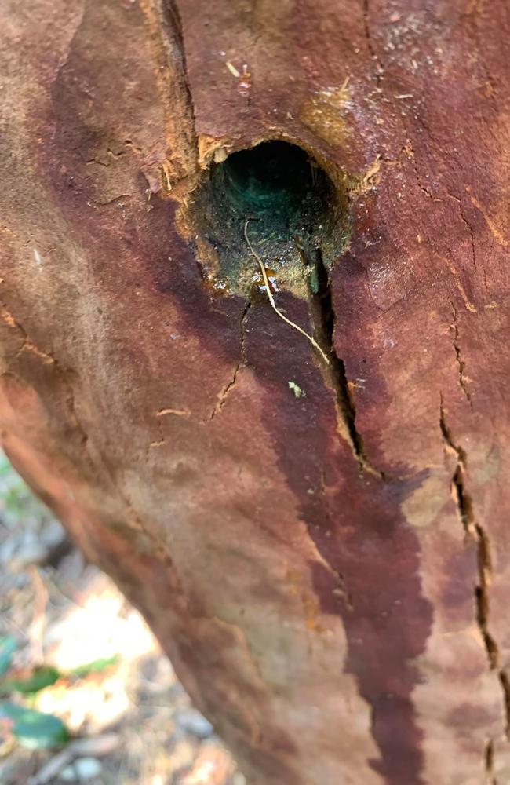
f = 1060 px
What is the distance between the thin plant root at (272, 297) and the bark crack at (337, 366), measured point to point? 2.4 cm
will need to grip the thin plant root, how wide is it 0.1 cm
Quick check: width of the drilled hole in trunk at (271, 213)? 3.6 cm
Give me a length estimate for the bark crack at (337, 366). 5.4 cm
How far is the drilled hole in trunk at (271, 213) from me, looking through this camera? 24.2 cm
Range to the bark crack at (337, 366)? 24.9 cm
